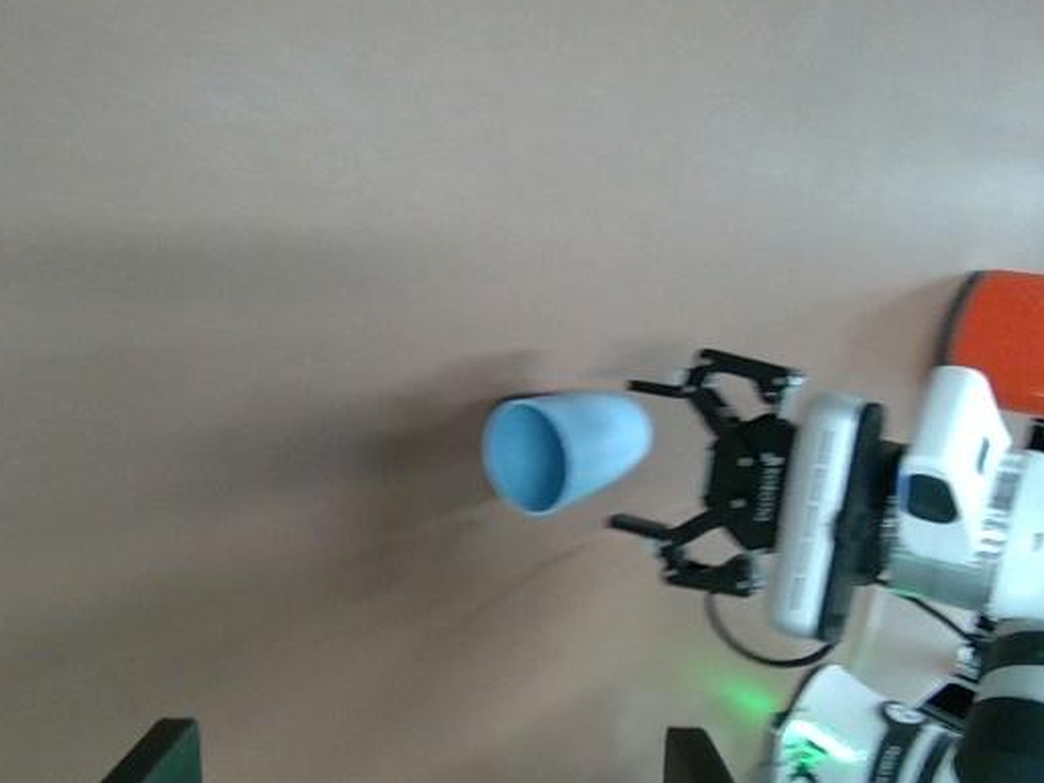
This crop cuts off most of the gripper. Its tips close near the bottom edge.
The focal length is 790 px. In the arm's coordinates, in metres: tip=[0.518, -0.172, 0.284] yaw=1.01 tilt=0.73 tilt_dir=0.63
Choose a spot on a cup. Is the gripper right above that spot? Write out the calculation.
Cup: at (560, 446)
Spot straight below the gripper: (72, 456)
Offset right in the image: about 0.287 m
Offset up in the image: about -0.047 m
Image right, in the arm's axes = (cos(yaw), sin(yaw)) = (cos(1.01), sin(1.01)) = (0.532, 0.847)
Image up, in the arm's axes = (-sin(yaw), cos(yaw)) = (-0.847, 0.532)
Move = offset right * image right + offset up * image up = 0.287 * (0.532, 0.847) + (-0.047) * (-0.847, 0.532) = (0.192, 0.218) m
New position = tip + move = (0.518, -0.172) + (0.192, 0.218) = (0.710, 0.046) m
Distance to move = sqrt(0.192^2 + 0.218^2) = 0.290 m
Lined up (within 0.02 m)? 0.290 >= 0.02, so no
